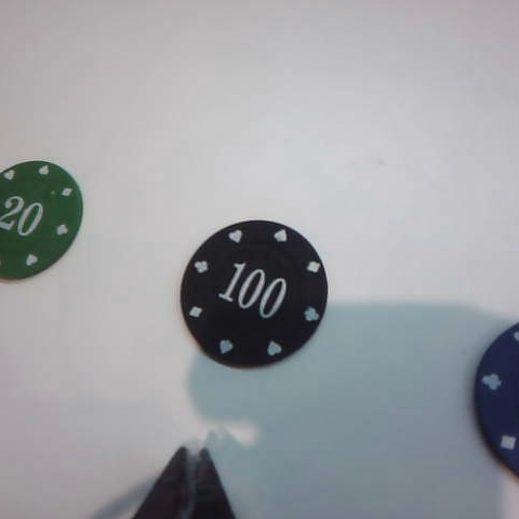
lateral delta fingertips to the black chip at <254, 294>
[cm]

Roughly 1.2cm right for the black chip at <254, 294>.

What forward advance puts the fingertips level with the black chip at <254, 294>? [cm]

Roughly 4.1cm ahead of the tips.

